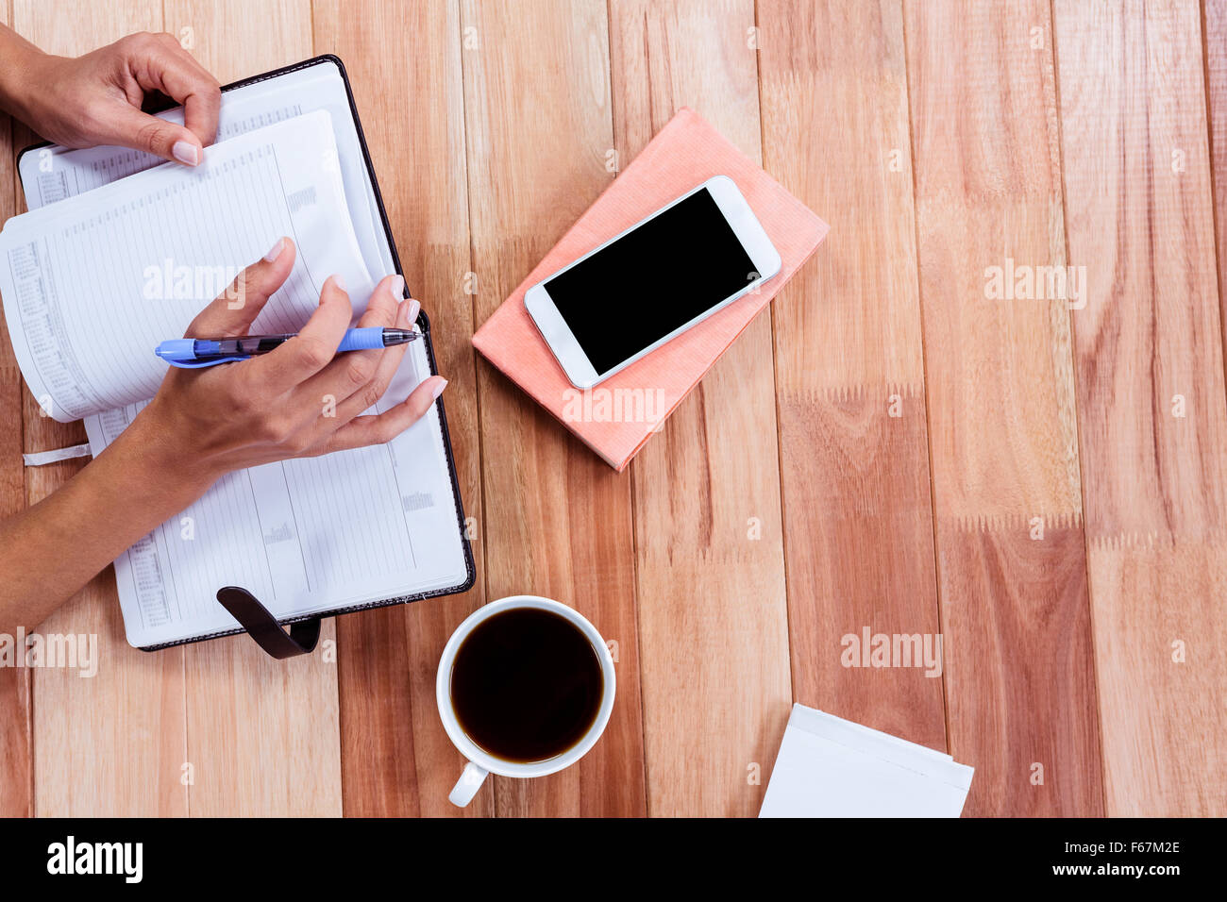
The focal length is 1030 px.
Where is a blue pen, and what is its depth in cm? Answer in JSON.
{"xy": [266, 343], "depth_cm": 49.3}
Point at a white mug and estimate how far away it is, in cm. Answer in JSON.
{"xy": [481, 755], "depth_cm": 54.4}
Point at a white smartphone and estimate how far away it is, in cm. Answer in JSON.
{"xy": [651, 281], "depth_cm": 58.0}
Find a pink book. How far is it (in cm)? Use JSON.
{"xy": [681, 356], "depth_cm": 58.4}
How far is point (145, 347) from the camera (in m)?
0.530
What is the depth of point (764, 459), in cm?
60.4
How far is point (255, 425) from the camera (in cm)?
49.1
